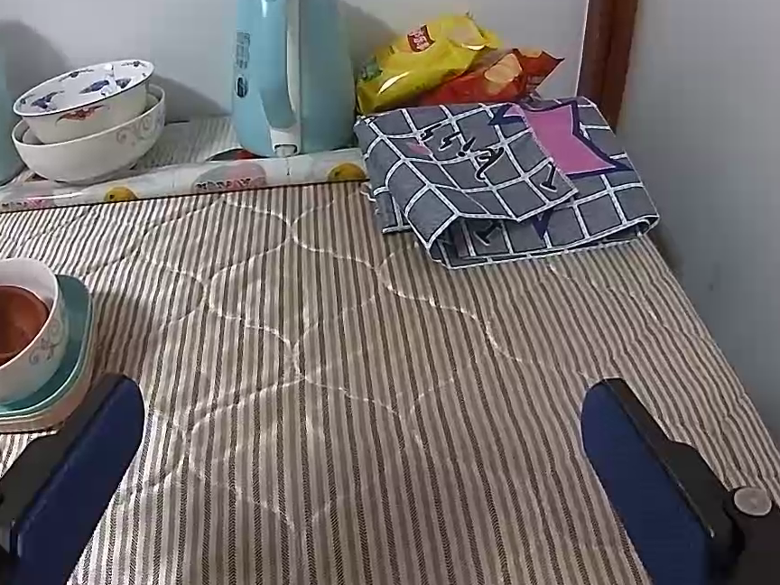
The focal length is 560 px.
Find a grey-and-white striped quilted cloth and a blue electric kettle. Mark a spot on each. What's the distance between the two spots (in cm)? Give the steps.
Grey-and-white striped quilted cloth: pixel (359, 530), depth ≈ 29.9 cm
Blue electric kettle: pixel (294, 102), depth ≈ 57.1 cm
Offset in the image plane ≈ 32.1 cm
Depth offset = 57.1 - 29.9 = 27.2 cm
Straight-line distance = √(offset in the image plane² + depth offset²) = √(32.1² + 27.2²) = 42.1 cm
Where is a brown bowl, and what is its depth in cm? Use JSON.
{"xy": [3, 319], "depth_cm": 35.7}
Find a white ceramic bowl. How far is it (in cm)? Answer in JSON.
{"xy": [28, 371], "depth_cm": 31.8}
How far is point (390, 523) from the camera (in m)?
0.30
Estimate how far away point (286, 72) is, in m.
0.51
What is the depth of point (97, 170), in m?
0.56
